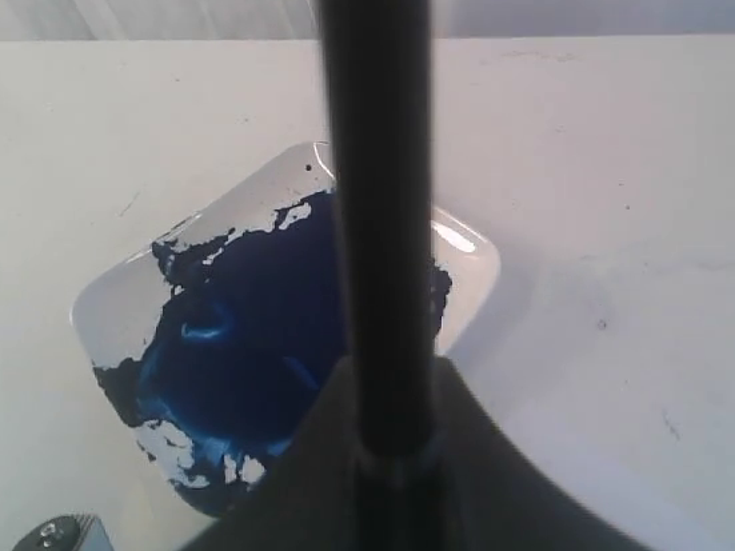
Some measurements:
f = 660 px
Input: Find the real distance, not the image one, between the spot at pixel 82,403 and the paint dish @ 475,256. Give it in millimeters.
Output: about 275 millimeters
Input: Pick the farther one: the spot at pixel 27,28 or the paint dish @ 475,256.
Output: the spot at pixel 27,28
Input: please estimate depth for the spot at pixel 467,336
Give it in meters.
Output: about 0.408 meters
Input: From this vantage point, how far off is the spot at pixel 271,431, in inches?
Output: about 15.4 inches
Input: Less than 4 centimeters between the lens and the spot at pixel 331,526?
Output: no
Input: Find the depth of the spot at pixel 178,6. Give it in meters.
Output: about 0.846 meters
